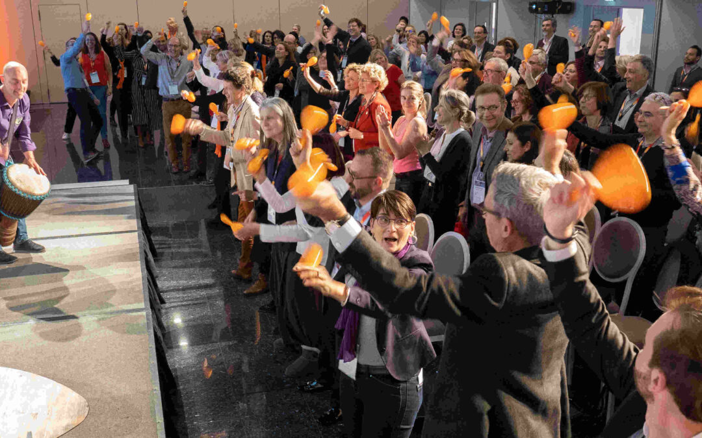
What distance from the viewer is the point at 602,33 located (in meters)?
6.85

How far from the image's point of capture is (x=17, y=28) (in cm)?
1541

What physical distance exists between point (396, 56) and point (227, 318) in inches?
278

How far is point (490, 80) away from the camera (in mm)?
5105

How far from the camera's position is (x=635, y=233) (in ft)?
10.4

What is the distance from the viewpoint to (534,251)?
1509 millimetres

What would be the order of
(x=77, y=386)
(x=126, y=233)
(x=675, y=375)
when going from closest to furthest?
(x=675, y=375)
(x=77, y=386)
(x=126, y=233)

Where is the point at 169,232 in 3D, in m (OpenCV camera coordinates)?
(-1.83, 0.14, 6.37)

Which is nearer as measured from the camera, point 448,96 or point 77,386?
point 77,386

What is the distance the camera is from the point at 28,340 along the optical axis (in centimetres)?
310

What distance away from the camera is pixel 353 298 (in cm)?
219

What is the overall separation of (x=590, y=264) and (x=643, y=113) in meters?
0.96

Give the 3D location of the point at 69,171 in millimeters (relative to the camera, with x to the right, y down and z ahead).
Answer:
(-3820, -645, 8586)

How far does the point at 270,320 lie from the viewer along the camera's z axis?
443 centimetres

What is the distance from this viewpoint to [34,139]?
11.0 meters

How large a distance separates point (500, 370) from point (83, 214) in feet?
14.5

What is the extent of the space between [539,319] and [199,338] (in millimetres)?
3055

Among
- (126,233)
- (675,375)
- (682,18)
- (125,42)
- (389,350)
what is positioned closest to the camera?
(675,375)

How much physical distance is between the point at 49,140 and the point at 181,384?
880 centimetres

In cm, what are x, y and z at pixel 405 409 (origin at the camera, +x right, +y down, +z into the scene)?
(20, 70, 233)

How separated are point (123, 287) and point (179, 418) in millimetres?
884

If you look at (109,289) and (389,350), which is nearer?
(389,350)

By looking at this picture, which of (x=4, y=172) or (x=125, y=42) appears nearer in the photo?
(x=4, y=172)
